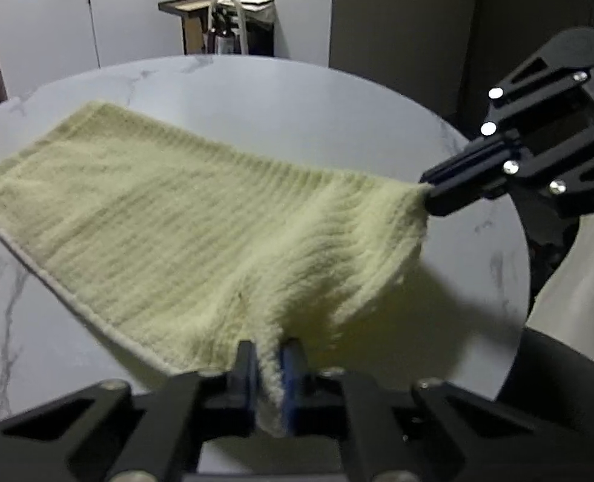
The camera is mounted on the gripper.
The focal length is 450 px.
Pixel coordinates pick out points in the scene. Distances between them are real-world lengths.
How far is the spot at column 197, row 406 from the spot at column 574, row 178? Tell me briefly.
I get 18.0 centimeters.
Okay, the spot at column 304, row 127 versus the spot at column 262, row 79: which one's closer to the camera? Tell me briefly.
Closer: the spot at column 304, row 127
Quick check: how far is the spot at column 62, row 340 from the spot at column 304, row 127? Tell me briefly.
~26.8 centimeters
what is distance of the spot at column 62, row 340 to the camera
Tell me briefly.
Close to 20.2 centimeters.
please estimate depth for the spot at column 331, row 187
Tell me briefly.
The depth is 26.4 centimeters.
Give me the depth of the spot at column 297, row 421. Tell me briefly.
10.1 centimeters from the camera.
